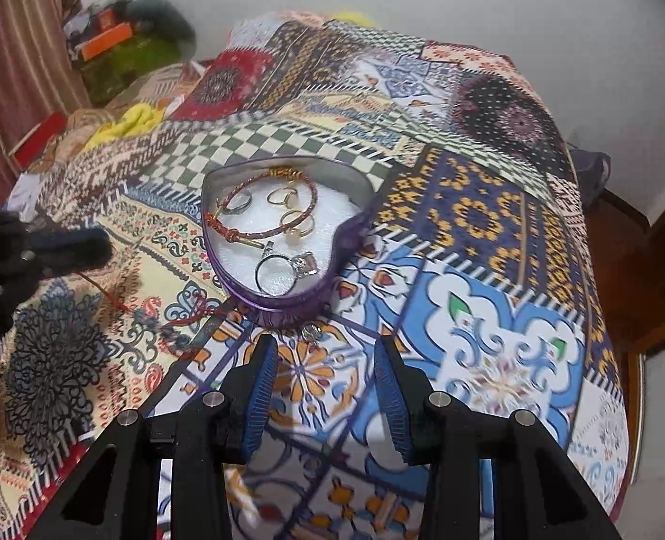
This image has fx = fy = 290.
- What is the distance between the point at [366, 418] and the point at [432, 167], measured point to point, in mm? A rough figure will do. Just the number.
= 193
- The point at [543, 277] — depth, in mm? A rough figure will do. Just the number.
= 169
- How far are the point at [125, 77] and the point at [331, 277] from each other, in mm? A rough figure will do. Just the number.
= 1421
